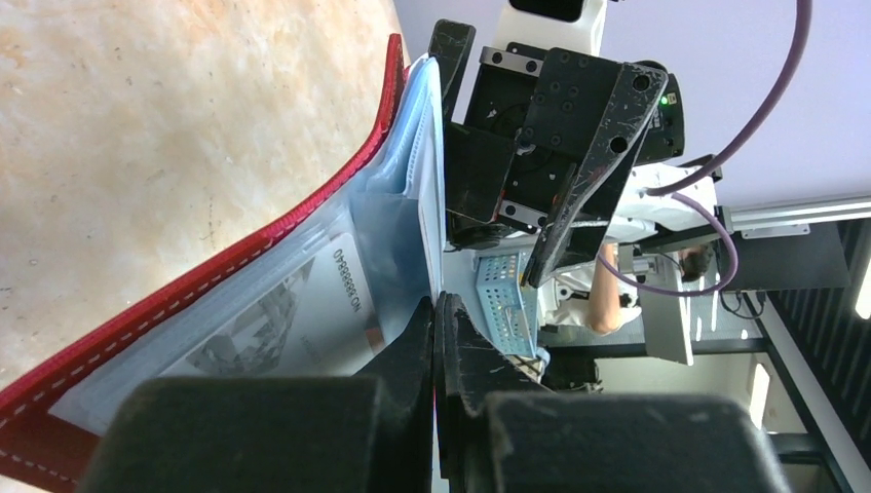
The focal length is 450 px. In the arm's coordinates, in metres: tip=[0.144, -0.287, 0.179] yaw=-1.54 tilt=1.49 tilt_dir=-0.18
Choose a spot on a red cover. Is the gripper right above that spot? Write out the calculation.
Red cover: pixel (46, 447)
Spot straight below the gripper: (101, 345)
Offset right in the picture ≈ -0.071 m
Offset up in the picture ≈ -0.047 m
Picture right, in the arm's axes = (cos(yaw), sin(yaw)) = (cos(-1.54), sin(-1.54)) = (0.031, -1.000)
Picture up, in the arm's axes = (-sin(yaw), cos(yaw)) = (1.000, 0.031)
Move = offset right × picture right + offset up × picture up = -0.071 × (0.031, -1.000) + (-0.047) × (1.000, 0.031) = (-0.049, 0.070) m
New position = tip + move = (0.144, -0.287) + (-0.049, 0.070) = (0.095, -0.217) m
Distance to move = √((-0.049)² + 0.070²) = 0.085 m
Lined up (within 0.02 m)? 0.085 ≥ 0.02, so no
